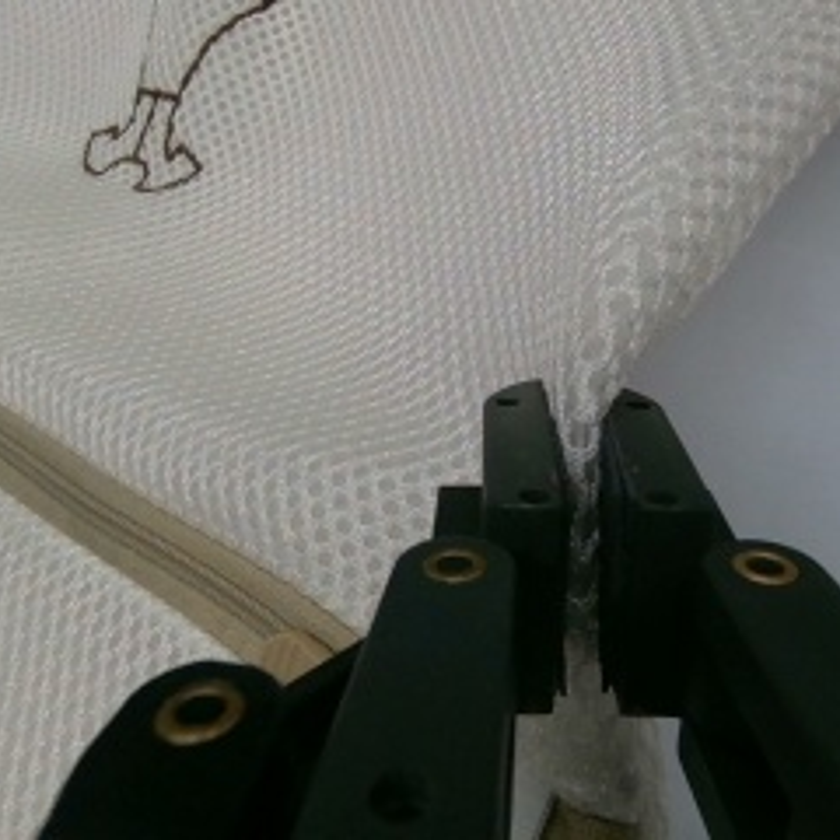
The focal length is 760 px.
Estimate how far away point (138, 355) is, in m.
0.189
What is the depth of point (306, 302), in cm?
19.1
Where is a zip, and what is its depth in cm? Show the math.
Pixel: (22, 474)
Opposite edges: (25, 505), (64, 446)
Size in pixels = √((64 − 25)² + (505 − 446)²) = 71 px
True size ≈ 1.5 cm
Depth = focal length × true size / size in pixels = 760 × 1.5 / 71 = 16.1 cm
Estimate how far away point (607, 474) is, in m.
0.089
